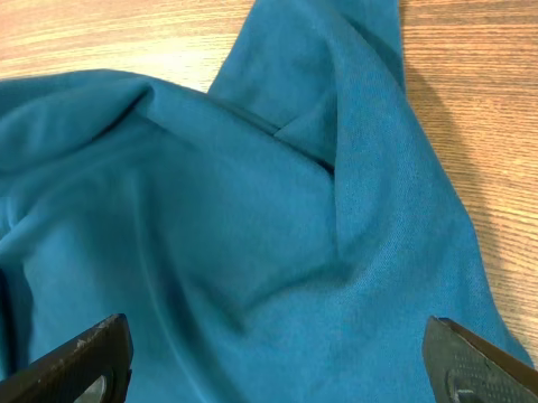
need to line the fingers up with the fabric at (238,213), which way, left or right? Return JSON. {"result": "left"}
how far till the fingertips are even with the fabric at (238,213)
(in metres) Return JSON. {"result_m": 0.171}
